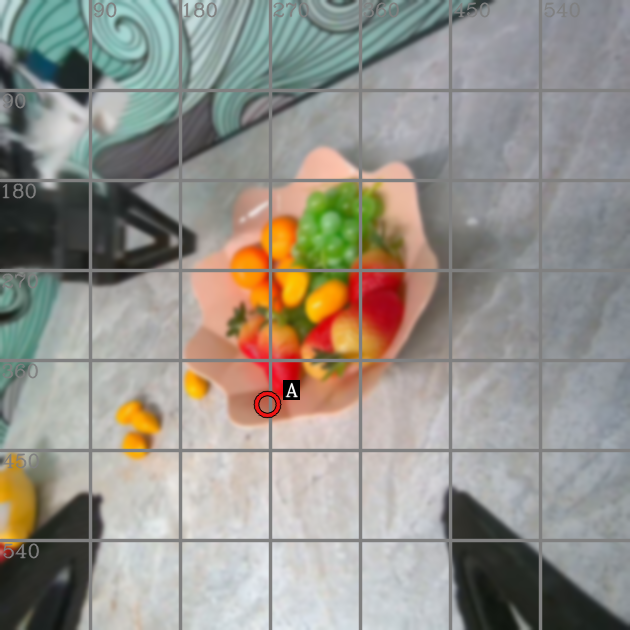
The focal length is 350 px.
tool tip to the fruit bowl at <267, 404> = 0.21 metres.
